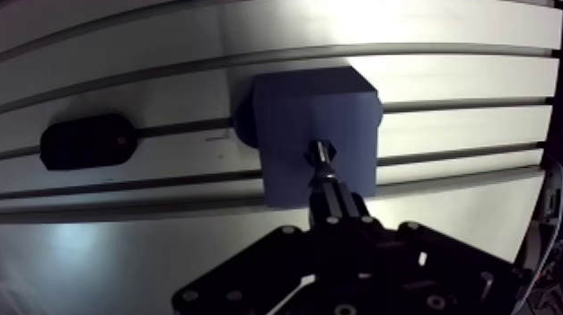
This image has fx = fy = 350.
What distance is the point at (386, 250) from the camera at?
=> 0.108 m.
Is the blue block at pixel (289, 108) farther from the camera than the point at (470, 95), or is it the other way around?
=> The point at (470, 95).
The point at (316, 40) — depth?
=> 0.247 m.
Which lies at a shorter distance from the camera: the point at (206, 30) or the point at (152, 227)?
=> The point at (206, 30).
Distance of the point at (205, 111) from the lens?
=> 0.271 m.
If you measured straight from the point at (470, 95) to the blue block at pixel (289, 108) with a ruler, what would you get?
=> 0.180 m.
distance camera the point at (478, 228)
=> 0.325 m.
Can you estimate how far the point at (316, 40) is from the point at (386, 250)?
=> 0.183 m.
